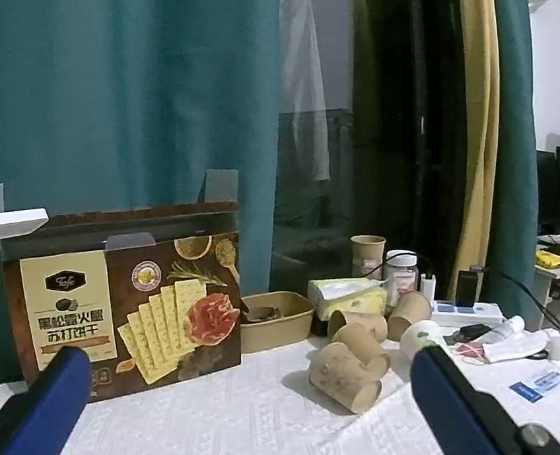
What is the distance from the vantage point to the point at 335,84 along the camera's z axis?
1533 mm

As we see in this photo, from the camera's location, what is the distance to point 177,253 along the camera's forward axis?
1.765 ft

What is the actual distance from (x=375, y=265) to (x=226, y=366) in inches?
15.47

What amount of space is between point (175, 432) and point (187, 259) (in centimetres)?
23.5

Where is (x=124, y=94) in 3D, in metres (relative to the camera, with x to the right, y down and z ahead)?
(-0.242, -0.211, 0.581)

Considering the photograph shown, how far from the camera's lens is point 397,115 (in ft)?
4.469

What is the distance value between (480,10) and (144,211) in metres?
1.150

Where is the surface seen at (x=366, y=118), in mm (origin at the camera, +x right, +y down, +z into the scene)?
(328, -406, 1456)

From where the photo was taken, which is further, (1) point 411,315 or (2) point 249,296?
(2) point 249,296

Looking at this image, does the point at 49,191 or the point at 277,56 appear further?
the point at 277,56

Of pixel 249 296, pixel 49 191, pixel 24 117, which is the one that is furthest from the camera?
pixel 249 296

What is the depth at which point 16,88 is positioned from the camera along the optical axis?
0.451 meters

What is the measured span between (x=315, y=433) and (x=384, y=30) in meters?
1.368

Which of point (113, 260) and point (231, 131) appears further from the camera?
point (231, 131)

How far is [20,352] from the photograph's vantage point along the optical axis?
0.421 metres

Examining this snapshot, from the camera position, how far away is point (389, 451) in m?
0.419

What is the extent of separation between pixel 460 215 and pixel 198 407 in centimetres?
99.6

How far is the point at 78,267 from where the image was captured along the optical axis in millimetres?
457

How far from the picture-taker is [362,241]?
0.853 meters

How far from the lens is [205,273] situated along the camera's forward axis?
1.864 feet

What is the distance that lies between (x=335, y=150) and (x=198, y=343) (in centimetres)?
114.2

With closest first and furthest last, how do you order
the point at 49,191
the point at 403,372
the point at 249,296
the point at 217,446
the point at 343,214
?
the point at 217,446
the point at 49,191
the point at 403,372
the point at 249,296
the point at 343,214

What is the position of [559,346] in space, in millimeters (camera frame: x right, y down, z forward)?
(501, 205, 572)
